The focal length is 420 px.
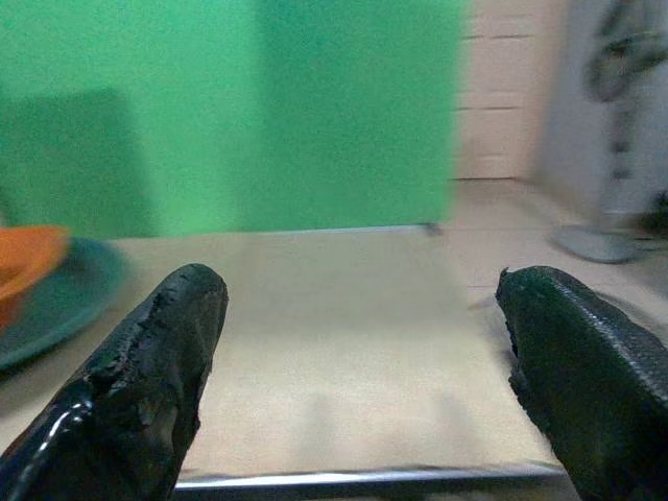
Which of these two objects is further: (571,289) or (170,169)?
(170,169)

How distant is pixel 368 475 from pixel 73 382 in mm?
223

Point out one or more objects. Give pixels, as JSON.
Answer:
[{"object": "dark green plate", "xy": [63, 302]}]

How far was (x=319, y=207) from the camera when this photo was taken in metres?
0.536

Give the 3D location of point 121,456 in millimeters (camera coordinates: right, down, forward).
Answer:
(-31, 31, 61)

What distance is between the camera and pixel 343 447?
0.259m

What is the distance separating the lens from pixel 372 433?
266mm

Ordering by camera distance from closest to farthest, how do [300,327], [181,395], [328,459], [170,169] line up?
[181,395] < [328,459] < [300,327] < [170,169]

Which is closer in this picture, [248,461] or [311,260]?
[248,461]

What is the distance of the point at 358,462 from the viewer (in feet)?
0.818

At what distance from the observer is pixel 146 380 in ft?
0.210

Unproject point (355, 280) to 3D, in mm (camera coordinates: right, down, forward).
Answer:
(22, 36, 439)

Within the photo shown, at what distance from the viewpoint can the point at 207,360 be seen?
0.082 m

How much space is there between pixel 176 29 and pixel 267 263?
10.75 inches

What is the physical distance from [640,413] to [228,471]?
9.58 inches

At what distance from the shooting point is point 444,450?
0.833 feet

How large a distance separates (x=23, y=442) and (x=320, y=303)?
35.2 cm

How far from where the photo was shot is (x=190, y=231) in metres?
0.554
